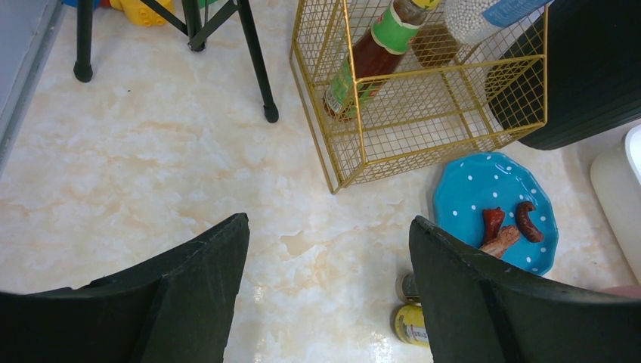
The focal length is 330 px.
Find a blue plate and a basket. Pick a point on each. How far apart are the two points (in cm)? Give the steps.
Blue plate: at (486, 181), depth ≈ 48.4 cm
Basket: at (448, 111), depth ≈ 51.8 cm
Difference across the image ≈ 12.0 cm
Depth difference = 51.8 − 48.4 = 3.4 cm
Total distance = √(difference across the image² + depth difference²) = √(12.0² + 3.4²) = 12.5 cm
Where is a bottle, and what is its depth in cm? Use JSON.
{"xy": [379, 49], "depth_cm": 31.0}
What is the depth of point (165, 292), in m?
0.07
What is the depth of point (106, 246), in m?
0.35
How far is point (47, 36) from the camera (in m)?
0.41
